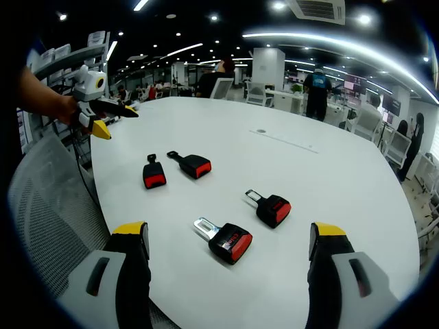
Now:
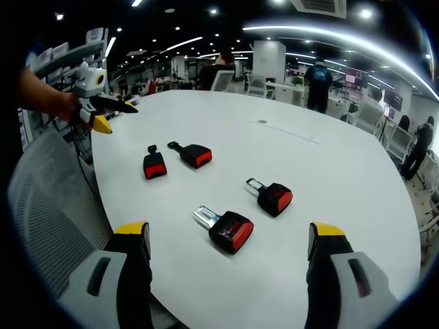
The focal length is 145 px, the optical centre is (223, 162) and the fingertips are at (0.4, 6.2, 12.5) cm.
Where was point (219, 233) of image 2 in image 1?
[218, 245]
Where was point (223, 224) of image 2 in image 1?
[222, 236]
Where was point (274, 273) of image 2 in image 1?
[272, 282]
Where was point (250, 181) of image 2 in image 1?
[248, 193]
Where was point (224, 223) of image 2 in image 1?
[224, 234]
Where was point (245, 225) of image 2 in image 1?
[244, 237]
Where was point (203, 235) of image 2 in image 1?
[203, 246]
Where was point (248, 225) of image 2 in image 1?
[247, 237]
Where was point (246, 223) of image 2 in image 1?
[245, 235]
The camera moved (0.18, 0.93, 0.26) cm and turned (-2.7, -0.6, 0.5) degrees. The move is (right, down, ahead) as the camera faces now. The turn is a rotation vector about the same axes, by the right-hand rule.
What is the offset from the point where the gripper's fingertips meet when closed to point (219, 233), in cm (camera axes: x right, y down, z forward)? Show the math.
Match in image 1: (218, 245)
Lens distortion: too large to triangulate
Estimated depth ≈ 16.6 cm
Right of the camera ≈ -0.6 cm
Down from the camera ≈ 8.9 cm
Offset = (right, down, depth) - fingertips = (-0.6, 8.9, 16.6) - (0.4, 6.2, 12.5) = (-1.0, 2.7, 4.1) cm
If I closed now, would that point be between the fingertips? no
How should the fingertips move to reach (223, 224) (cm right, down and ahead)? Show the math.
Match in image 1: (222, 236)
Lens distortion: small
Without the rotation = (222, 236) rotated by (2.7, 0.6, -0.5) degrees = (224, 228)
Parallax in y = 228 - 224 = 4 px, too small to triangulate
Estimated depth ≈ 17.6 cm
Right of the camera ≈ 0.0 cm
Down from the camera ≈ 8.0 cm
Offset = (right, down, depth) - fingertips = (0.0, 8.0, 17.6) - (0.4, 6.2, 12.5) = (-0.4, 1.8, 5.1) cm
If I closed now, would that point be between the fingertips? no
